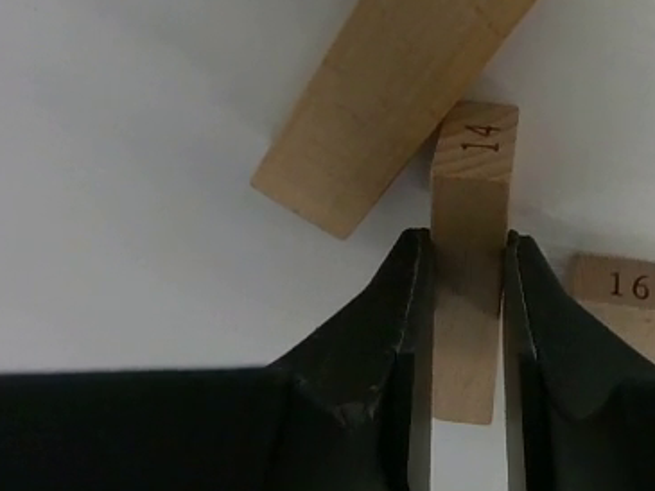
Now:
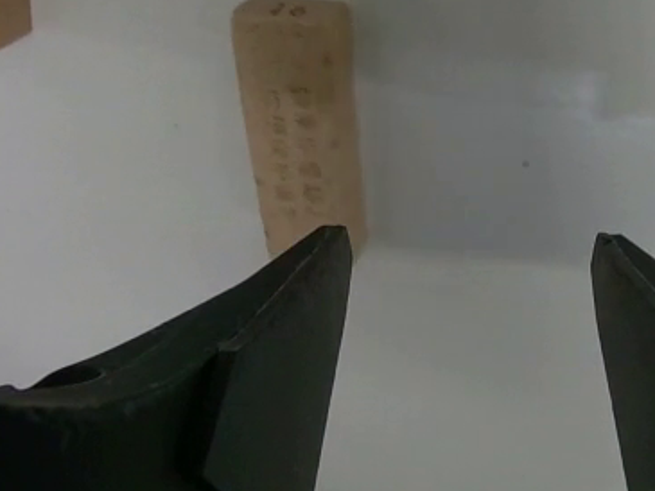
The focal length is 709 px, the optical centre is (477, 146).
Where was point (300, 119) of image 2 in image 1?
out of view
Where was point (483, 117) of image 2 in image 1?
out of view
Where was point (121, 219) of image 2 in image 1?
hidden
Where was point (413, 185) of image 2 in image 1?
out of view
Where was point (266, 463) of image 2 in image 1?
on the gripper
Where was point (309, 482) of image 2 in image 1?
on the gripper
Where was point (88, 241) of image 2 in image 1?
hidden
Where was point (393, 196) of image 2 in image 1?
out of view
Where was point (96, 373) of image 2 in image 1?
on the gripper
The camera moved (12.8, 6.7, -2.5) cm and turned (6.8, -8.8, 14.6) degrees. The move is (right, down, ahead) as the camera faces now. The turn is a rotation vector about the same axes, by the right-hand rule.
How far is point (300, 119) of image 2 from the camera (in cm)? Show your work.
Same point in image 1: out of view, so can't triangulate
Depth ≈ 16.9 cm
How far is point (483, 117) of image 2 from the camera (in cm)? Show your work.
Same point in image 1: out of view, so can't triangulate
Depth ≈ 17.9 cm
